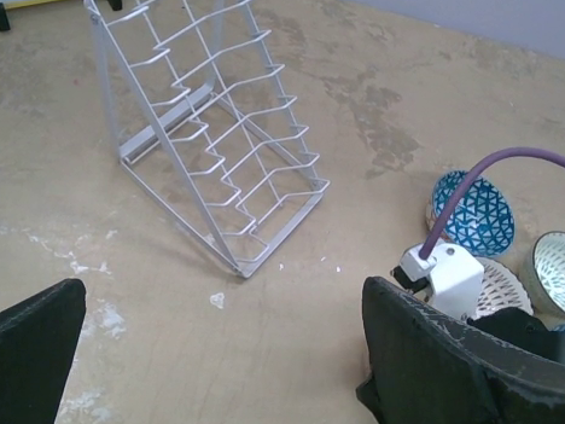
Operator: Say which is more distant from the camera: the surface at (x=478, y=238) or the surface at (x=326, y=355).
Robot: surface at (x=478, y=238)
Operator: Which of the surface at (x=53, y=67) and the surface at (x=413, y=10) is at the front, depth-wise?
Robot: surface at (x=53, y=67)
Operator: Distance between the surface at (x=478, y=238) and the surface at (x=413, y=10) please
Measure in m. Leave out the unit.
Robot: 0.425
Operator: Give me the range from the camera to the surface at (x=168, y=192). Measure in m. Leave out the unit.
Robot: 0.530
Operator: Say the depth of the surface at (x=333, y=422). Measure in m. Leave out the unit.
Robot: 0.490
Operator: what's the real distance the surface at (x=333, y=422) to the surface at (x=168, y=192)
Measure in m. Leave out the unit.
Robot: 0.304
